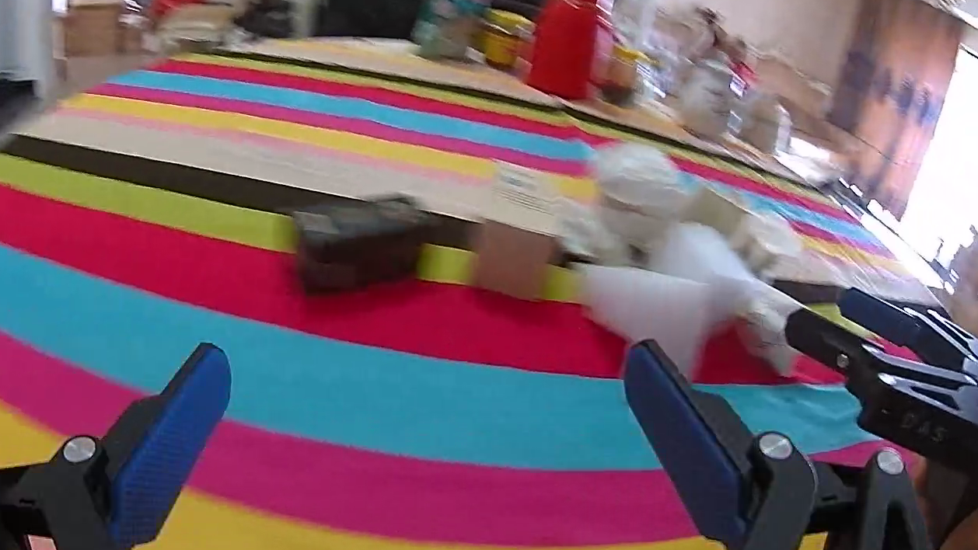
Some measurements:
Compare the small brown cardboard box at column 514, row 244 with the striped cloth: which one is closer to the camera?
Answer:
the striped cloth
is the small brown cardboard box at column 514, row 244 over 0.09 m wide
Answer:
no
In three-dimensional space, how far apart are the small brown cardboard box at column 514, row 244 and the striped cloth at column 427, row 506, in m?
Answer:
0.15 m
